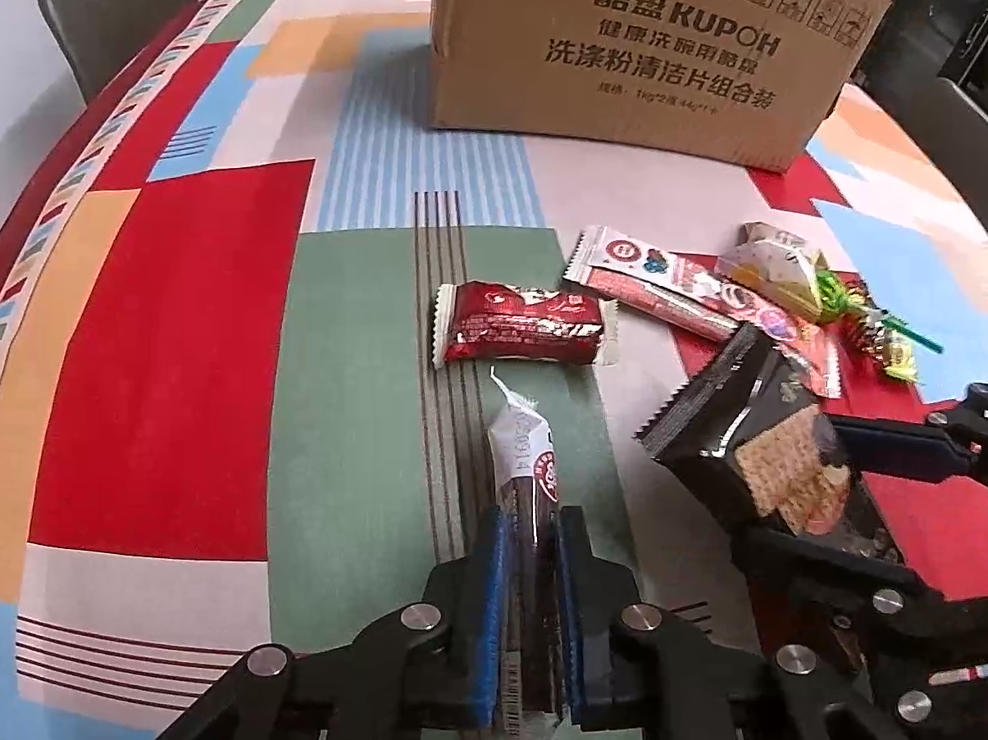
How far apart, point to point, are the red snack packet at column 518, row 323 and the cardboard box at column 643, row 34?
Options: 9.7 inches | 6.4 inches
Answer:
6.4 inches
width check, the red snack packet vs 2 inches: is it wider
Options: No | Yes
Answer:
No
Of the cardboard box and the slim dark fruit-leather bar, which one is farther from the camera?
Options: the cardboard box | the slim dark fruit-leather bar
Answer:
the cardboard box
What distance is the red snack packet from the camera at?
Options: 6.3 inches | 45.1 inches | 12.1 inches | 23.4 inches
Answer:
6.3 inches
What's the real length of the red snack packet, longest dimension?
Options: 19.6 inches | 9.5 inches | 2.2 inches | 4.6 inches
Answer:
2.2 inches
